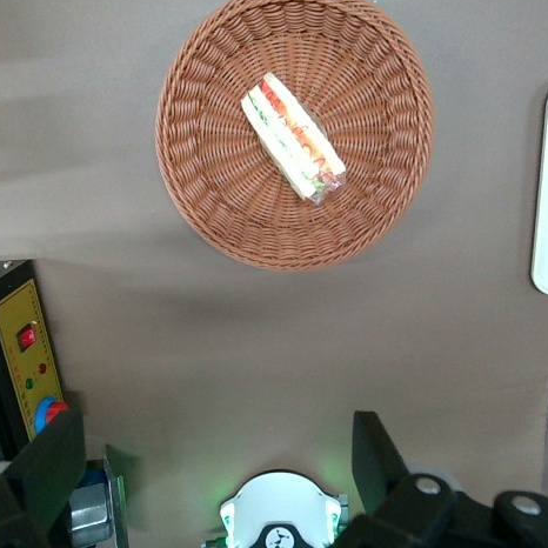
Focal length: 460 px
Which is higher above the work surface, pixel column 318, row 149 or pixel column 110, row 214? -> Pixel column 318, row 149 is higher.
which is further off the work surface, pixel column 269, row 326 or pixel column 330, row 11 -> It's pixel column 330, row 11.
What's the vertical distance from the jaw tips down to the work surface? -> The tips are 42.2 centimetres up.
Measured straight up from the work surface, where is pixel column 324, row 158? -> It's 11.8 centimetres up.
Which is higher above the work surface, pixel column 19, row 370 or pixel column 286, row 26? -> It's pixel column 19, row 370.
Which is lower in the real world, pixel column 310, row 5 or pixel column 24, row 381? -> It's pixel column 310, row 5.
